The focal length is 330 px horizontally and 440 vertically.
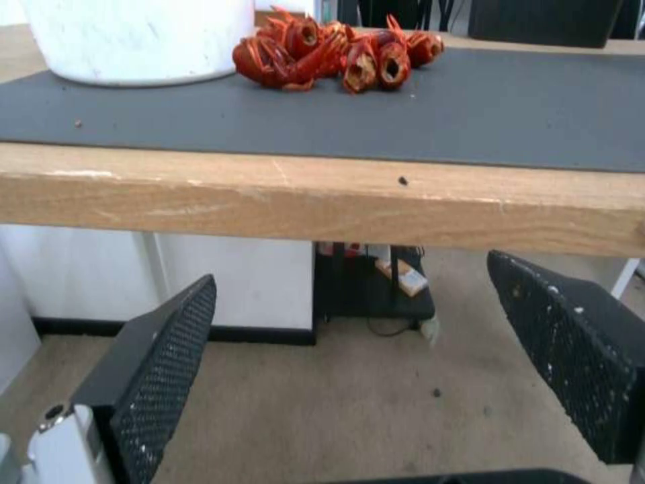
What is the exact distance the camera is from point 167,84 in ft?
0.883

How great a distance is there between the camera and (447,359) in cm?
106.4

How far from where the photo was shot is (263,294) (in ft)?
3.360

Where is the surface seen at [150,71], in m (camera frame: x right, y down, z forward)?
(-0.135, -0.107, 0.259)

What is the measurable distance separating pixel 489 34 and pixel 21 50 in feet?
2.364

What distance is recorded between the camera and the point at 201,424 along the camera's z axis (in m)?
0.885

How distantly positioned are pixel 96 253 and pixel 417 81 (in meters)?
1.038

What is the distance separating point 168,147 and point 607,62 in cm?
57.7

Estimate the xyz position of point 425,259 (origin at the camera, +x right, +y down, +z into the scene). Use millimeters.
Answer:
(465, 32, 1427)

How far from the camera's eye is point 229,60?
29.3 centimetres

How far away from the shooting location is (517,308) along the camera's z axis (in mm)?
103

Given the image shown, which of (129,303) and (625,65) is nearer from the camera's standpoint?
(625,65)

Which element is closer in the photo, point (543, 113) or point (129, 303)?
point (543, 113)

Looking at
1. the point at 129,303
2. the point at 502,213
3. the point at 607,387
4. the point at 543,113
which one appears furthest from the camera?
the point at 129,303

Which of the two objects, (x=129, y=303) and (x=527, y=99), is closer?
(x=527, y=99)

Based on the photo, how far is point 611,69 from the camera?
40.9 cm

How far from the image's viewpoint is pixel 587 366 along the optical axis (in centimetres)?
7.5

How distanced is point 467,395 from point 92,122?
1.045 meters

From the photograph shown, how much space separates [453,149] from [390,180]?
0.055m

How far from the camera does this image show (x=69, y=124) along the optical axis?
0.200 meters

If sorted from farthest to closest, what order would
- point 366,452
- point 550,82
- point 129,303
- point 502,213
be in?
point 129,303 > point 366,452 > point 550,82 > point 502,213

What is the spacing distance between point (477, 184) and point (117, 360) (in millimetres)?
158

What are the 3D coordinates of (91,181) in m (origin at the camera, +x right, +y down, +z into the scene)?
(-0.108, -0.025, 0.154)
